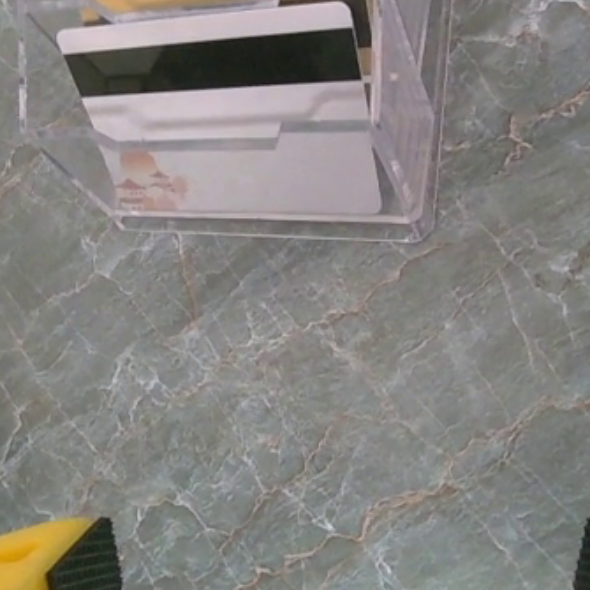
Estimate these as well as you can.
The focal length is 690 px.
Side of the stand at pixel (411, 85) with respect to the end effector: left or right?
Right.
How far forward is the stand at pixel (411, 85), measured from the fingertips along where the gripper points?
4.4 inches.
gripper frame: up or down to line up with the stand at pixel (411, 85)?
Up.
